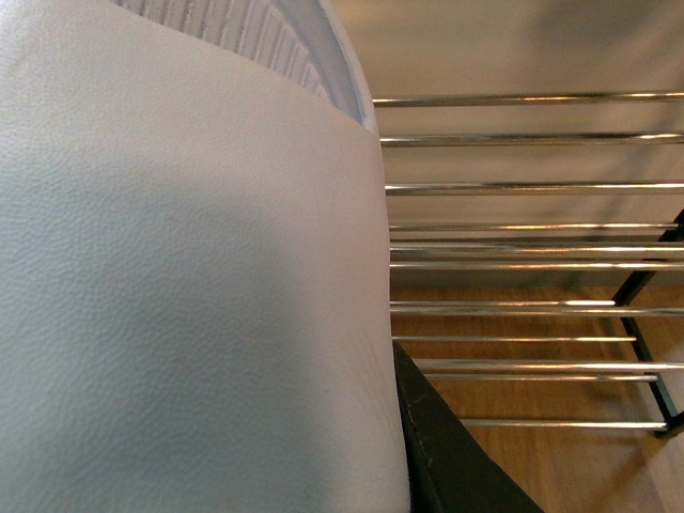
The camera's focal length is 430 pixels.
Query: What is the Euclidean distance between the spot at <233, 341> and the spot at <288, 308>? (in mm)
Result: 9
Query: For this image, determine the depth of the spot at <370, 336>. (in mm)
Result: 76
Query: So how far away from us is the spot at <288, 308> in this picture? (in mm)
Result: 64
Query: Now find how far the spot at <362, 460> is from the spot at <370, 336>. (in mm)
Result: 21
Query: distance from the spot at <306, 452> to the spot at <441, 444>? (in mm)
Result: 22
